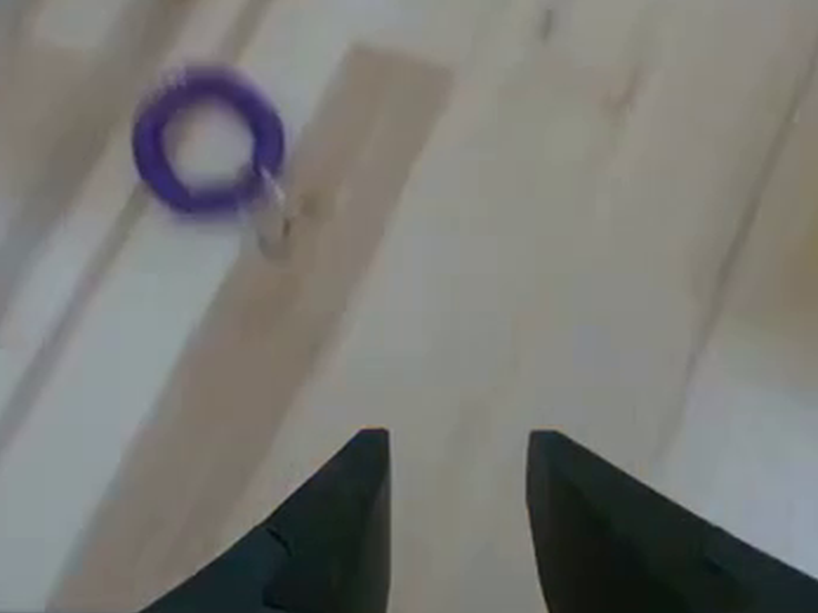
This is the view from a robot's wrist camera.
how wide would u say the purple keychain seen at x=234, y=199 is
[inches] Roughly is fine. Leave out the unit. 2
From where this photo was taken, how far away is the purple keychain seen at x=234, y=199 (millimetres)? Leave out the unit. 235
